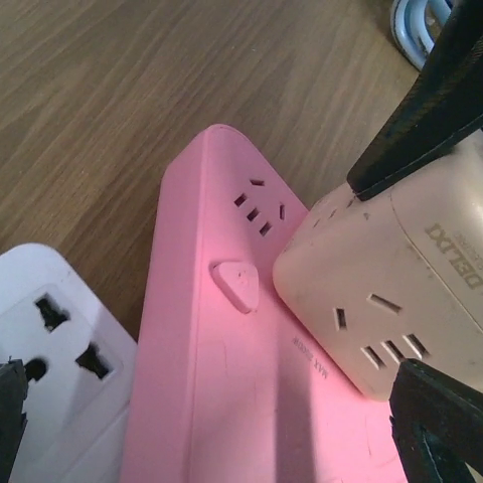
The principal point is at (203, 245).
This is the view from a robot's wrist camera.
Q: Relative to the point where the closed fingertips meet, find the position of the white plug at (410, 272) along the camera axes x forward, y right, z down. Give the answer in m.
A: (-0.004, 0.047, -0.028)
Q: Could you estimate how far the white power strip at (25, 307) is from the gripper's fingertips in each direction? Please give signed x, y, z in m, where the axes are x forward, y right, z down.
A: (0.012, -0.049, -0.017)
